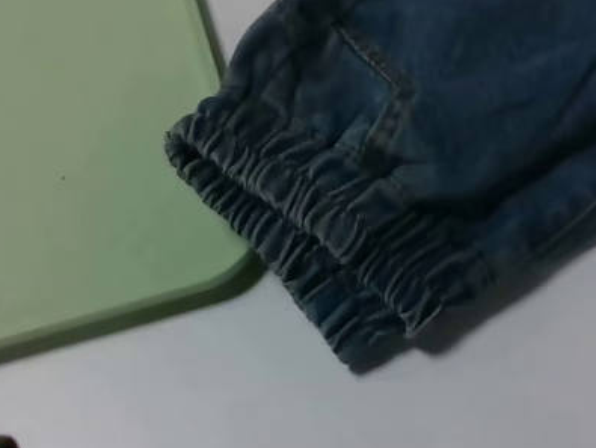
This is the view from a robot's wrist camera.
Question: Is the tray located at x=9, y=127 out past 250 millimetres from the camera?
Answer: Yes

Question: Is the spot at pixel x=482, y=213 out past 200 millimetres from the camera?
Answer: Yes

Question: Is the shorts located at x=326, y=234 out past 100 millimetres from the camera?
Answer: Yes

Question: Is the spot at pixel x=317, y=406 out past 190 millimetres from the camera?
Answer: Yes

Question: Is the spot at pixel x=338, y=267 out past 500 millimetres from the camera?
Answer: No

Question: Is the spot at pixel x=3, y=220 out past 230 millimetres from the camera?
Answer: Yes

